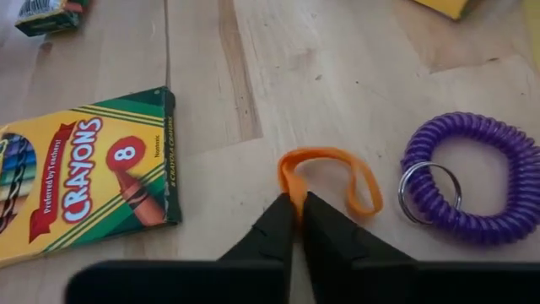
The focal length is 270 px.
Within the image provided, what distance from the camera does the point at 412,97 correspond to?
0.128 m

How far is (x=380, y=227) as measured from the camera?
0.104 metres

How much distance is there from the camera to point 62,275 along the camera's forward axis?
11.0 centimetres

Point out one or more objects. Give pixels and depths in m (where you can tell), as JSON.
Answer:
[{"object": "orange rubber band", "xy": [297, 186]}, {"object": "key ring", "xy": [472, 190]}, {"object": "yellow-and-green crayon box", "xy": [84, 182], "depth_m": 0.116}]

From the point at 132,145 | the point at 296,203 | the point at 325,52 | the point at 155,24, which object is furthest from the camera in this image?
the point at 155,24

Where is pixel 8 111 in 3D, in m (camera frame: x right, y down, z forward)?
(-0.152, -0.025, 0.155)

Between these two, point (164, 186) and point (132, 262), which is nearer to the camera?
point (132, 262)

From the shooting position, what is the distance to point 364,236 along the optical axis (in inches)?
2.73

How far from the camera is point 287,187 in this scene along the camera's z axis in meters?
0.113

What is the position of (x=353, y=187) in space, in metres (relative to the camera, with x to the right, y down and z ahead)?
(0.033, 0.013, 0.111)

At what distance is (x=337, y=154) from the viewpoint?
0.375 ft

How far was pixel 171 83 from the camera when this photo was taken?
0.150 m

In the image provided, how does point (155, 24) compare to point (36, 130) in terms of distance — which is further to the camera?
point (155, 24)

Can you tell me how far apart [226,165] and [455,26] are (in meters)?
0.141

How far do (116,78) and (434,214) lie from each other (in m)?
0.172

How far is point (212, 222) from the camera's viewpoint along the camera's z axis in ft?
0.370

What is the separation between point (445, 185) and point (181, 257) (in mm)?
108
